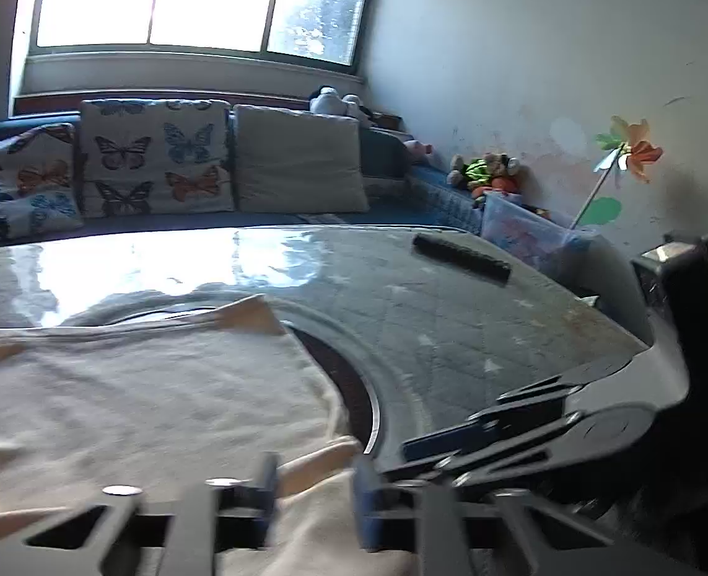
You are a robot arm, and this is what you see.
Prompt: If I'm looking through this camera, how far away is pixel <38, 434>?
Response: I'd say 23.9 centimetres.

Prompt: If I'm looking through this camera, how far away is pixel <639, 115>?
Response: I'd say 145.6 centimetres.

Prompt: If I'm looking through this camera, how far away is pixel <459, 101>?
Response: I'd say 226.5 centimetres.

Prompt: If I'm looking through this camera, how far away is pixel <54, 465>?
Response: I'd say 22.3 centimetres.

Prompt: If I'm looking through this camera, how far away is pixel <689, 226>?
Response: I'd say 133.0 centimetres.

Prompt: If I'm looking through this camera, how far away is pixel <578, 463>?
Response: I'd say 14.2 centimetres.

